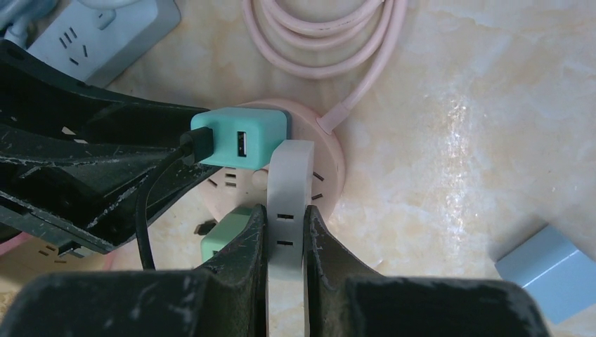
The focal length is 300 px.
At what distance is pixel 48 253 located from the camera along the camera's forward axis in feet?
0.712

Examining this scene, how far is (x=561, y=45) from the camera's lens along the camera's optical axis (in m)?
0.162

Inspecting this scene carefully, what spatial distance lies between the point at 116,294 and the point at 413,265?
223mm

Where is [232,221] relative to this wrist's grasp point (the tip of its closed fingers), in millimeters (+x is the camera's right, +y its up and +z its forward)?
(-35, -10, 31)

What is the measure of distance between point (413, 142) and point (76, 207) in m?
0.199

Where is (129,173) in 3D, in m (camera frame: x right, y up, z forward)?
(-0.089, -0.001, 0.160)

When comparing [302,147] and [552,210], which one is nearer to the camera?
[302,147]

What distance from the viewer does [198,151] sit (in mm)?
139

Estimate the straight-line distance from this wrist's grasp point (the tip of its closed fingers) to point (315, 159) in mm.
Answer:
50

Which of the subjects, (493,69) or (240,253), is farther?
(493,69)

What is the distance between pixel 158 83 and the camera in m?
0.234

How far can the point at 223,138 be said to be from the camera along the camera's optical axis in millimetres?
148

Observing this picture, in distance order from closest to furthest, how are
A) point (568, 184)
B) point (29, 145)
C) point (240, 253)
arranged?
point (240, 253) < point (29, 145) < point (568, 184)

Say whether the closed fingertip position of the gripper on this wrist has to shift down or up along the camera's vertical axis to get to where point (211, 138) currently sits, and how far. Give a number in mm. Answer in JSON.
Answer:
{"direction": "up", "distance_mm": 36}

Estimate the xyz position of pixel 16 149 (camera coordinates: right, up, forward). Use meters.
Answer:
(-0.123, 0.009, 0.131)

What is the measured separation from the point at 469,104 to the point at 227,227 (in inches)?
6.38

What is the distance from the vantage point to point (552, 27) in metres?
0.161

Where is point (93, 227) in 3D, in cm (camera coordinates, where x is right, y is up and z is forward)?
(-11.0, -3.1, 16.1)

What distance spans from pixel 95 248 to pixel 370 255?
0.179 m

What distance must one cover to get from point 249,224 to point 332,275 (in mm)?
54

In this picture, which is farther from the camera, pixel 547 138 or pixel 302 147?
pixel 547 138

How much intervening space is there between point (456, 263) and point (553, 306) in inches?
2.15

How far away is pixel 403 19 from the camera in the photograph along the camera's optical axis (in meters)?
0.179

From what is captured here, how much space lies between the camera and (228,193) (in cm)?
20.7

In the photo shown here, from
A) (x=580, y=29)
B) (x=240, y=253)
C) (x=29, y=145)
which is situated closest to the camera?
(x=240, y=253)

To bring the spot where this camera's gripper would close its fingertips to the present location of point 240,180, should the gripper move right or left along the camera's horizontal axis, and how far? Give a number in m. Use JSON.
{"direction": "left", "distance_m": 0.034}

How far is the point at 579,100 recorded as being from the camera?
167 mm
